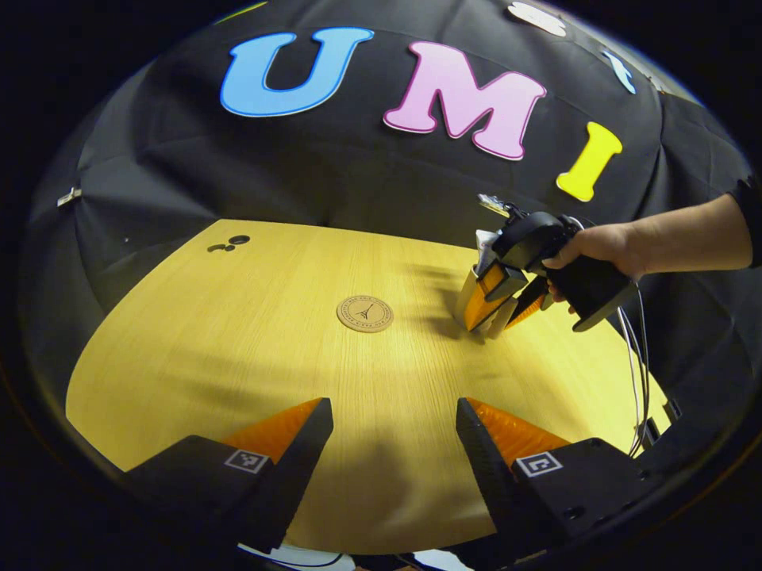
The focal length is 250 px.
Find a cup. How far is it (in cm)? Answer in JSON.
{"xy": [469, 292], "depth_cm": 38.9}
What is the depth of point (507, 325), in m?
0.372
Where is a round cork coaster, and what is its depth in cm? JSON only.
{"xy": [365, 313], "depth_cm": 39.0}
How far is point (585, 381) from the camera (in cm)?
34.7
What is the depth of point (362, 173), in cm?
50.9
